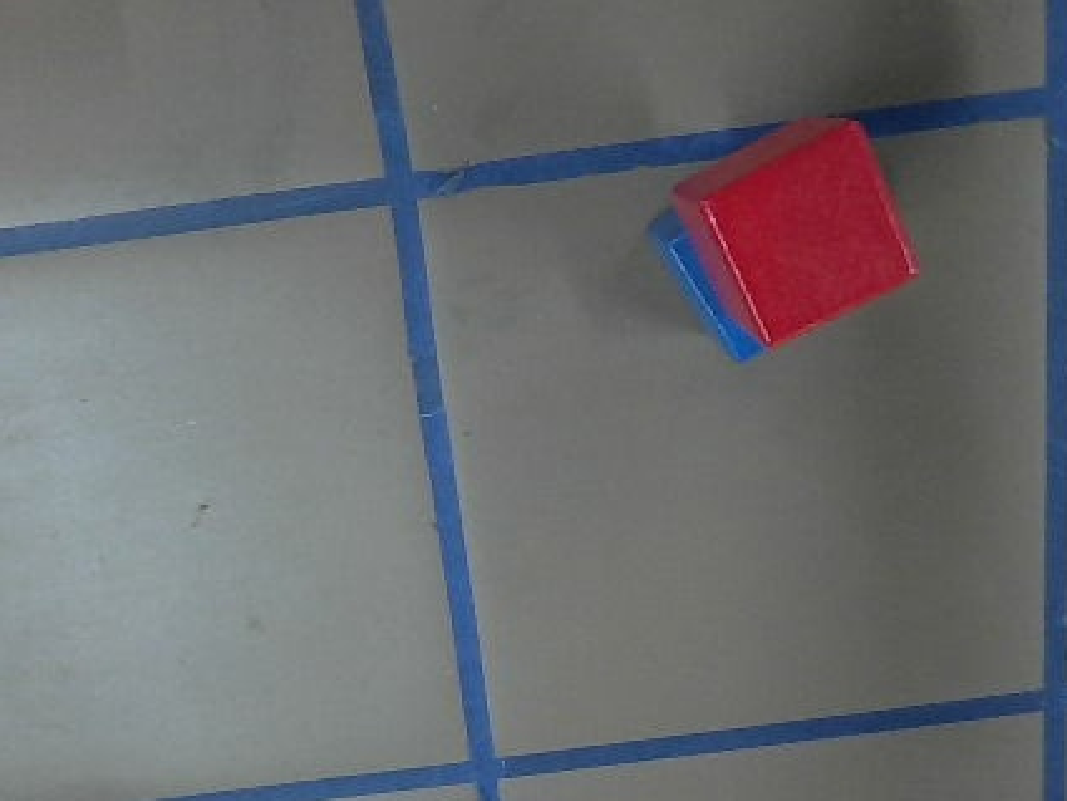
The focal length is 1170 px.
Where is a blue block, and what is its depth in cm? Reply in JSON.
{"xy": [669, 237], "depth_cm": 38.4}
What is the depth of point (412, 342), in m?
0.435
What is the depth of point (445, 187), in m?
0.420
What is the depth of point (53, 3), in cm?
40.0
